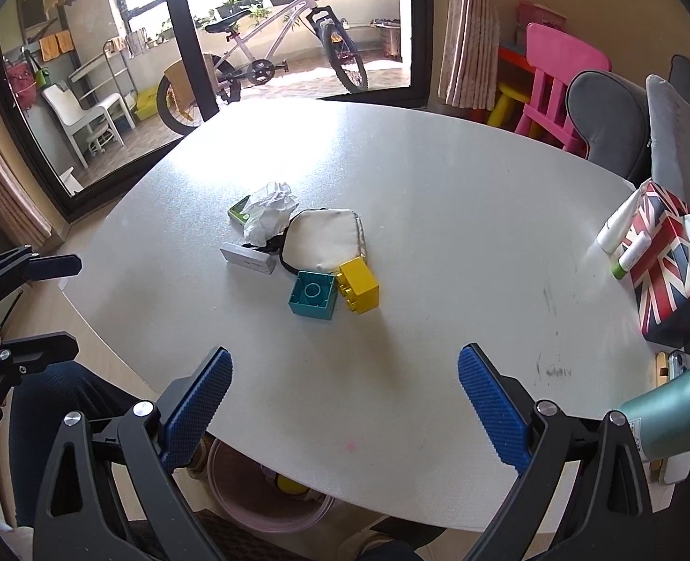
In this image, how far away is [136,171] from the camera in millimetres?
1151

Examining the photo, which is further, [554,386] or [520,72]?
[520,72]

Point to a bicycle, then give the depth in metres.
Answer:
(278,37), 1.100 metres

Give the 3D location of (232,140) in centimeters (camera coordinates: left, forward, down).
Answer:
(19.6, 42.9, -24.0)

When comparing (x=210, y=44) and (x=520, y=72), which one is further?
(x=210, y=44)

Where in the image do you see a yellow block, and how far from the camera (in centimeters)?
(359, 286), 21.4 centimeters

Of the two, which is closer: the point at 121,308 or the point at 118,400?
the point at 121,308

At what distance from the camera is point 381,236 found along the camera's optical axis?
0.280 metres

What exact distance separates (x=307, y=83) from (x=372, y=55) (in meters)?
0.891

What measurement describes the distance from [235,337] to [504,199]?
0.326 meters

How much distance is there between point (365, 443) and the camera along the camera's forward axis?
0.180 meters

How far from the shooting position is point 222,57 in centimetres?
106.4

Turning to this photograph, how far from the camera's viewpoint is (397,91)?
1.259 metres

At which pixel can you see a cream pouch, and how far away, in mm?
(325, 243), 259 mm

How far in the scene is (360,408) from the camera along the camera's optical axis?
0.194 metres

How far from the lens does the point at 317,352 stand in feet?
0.725

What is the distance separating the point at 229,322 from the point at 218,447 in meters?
0.296

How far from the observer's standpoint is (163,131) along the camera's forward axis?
1585 millimetres

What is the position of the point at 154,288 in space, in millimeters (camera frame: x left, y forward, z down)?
(210, 269, 11)

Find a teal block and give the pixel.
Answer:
(313,295)

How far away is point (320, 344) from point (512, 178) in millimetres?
319
